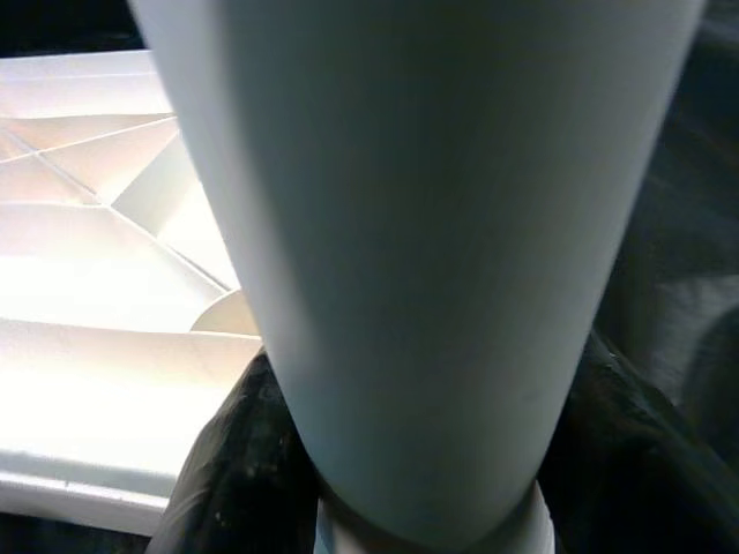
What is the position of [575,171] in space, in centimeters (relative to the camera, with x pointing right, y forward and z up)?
(2.0, 4.5, 1.0)

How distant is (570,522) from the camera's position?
6.2 centimetres

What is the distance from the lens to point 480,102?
40 millimetres

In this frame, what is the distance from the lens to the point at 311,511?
64 mm

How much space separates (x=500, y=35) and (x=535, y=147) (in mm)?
10

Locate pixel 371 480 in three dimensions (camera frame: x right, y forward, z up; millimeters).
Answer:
(0, 58, -26)

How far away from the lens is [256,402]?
0.210 ft

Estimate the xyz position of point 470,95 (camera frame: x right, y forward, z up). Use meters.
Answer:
(0.009, 0.039, 0.015)

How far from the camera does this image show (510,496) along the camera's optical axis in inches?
2.42

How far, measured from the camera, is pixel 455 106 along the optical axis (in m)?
0.040

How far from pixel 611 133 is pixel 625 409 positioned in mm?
36

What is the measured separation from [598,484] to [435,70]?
0.174ft

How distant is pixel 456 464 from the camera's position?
0.055 meters

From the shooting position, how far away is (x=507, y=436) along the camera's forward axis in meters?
0.055

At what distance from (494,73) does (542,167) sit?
10 mm

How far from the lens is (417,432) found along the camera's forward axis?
0.053 meters

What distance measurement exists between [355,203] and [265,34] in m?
0.017

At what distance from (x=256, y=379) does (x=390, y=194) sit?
1.48 inches
